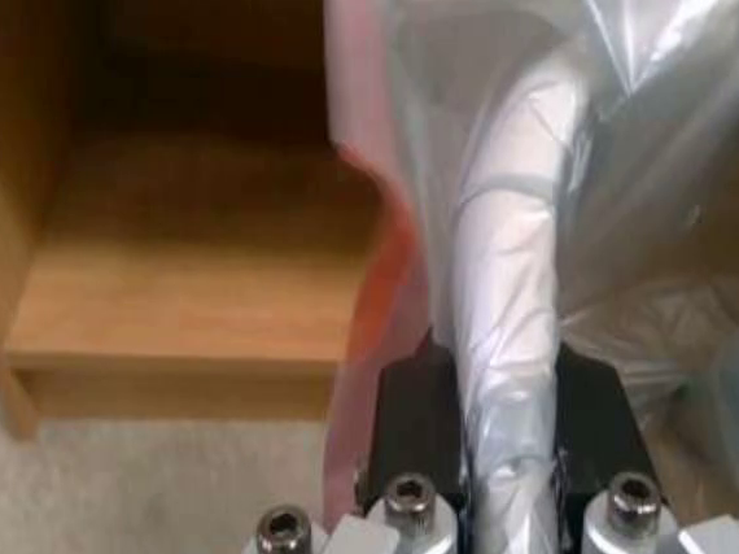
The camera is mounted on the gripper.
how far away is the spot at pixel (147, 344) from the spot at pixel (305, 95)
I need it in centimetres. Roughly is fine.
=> 27
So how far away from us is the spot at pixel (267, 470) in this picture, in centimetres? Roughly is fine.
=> 46
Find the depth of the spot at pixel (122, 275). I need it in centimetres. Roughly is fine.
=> 46
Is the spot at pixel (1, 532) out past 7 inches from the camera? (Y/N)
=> Y.
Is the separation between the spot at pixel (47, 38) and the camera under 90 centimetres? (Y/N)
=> Y.
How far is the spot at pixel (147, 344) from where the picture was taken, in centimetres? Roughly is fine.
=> 43
